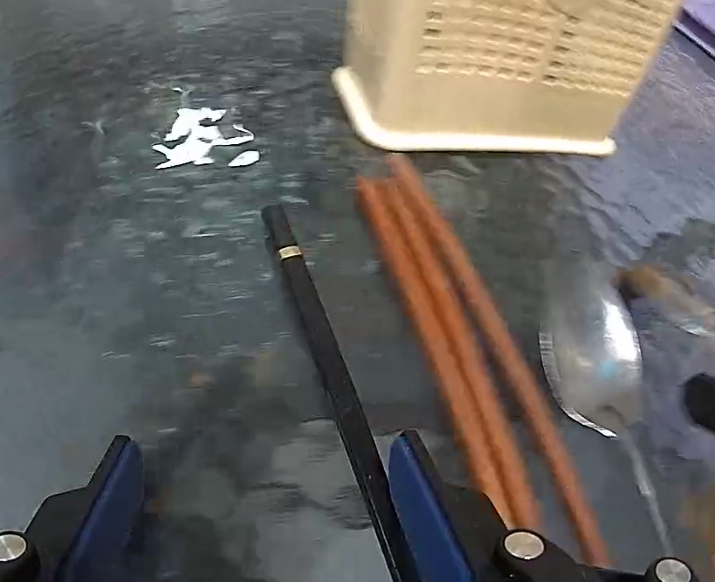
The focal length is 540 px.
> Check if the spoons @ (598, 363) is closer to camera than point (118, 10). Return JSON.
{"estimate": true}
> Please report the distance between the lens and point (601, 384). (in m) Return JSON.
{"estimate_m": 0.148}
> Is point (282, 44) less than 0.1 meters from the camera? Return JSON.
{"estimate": false}
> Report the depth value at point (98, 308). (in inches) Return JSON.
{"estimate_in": 5.8}
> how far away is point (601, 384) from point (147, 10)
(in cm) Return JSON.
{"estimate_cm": 30.2}
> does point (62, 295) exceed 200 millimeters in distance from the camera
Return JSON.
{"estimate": false}
